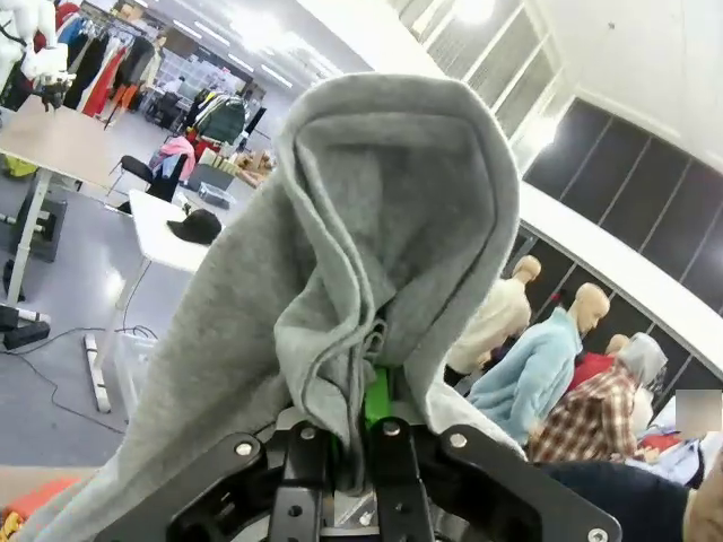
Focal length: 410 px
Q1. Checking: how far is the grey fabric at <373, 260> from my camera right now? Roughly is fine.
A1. Approx. 12 cm.

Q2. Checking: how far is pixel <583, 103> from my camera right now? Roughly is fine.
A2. Approx. 447 cm.

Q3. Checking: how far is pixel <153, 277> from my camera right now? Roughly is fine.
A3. Approx. 279 cm.

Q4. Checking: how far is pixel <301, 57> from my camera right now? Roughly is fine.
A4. Approx. 441 cm.

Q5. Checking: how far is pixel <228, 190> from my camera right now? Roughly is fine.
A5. Approx. 524 cm.

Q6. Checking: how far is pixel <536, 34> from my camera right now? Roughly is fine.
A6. Approx. 357 cm.

